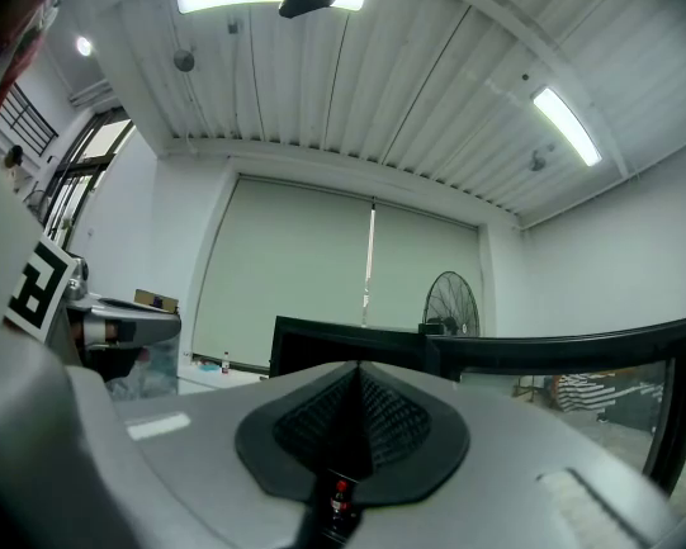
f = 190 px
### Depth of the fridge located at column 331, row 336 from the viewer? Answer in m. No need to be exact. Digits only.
0.4

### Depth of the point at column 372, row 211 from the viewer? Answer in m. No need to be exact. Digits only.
2.2

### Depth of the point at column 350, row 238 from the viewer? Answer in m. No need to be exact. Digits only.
2.1

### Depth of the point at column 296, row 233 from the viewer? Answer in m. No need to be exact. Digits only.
2.0

